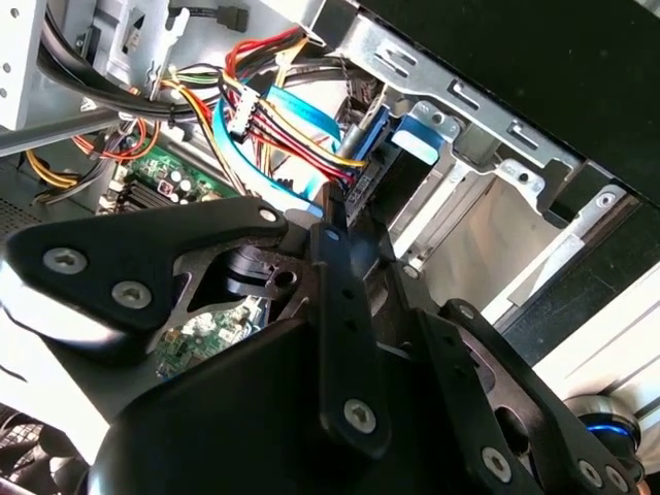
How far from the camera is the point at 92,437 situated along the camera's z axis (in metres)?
0.062

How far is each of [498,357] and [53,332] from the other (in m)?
0.099

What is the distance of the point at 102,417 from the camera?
61 millimetres

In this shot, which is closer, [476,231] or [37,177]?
[476,231]

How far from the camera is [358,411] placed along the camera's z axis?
67 mm

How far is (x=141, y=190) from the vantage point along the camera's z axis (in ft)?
1.051

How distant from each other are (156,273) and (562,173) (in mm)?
123

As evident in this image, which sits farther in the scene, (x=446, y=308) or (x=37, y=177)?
(x=37, y=177)

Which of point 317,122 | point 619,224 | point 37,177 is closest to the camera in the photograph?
point 619,224

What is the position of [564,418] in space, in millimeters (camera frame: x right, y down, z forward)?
(53, 39, 91)

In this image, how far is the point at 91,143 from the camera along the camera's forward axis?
10.93 inches

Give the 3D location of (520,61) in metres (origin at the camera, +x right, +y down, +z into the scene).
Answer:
(0.052, -0.050, 0.111)

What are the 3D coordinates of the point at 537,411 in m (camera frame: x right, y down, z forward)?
(0.047, 0.038, 0.092)

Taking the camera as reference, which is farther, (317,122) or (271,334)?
(317,122)

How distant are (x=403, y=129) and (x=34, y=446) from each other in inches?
14.59

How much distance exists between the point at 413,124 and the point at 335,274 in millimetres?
66

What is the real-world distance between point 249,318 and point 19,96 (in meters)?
0.251

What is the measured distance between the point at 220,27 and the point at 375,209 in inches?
8.06

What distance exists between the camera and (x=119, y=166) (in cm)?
32.3

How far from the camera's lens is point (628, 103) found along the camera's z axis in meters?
0.111

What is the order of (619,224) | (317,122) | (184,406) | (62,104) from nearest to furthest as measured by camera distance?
(184,406) < (619,224) < (317,122) < (62,104)

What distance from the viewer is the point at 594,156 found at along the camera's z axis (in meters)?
0.118

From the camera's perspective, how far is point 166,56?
9.41 inches
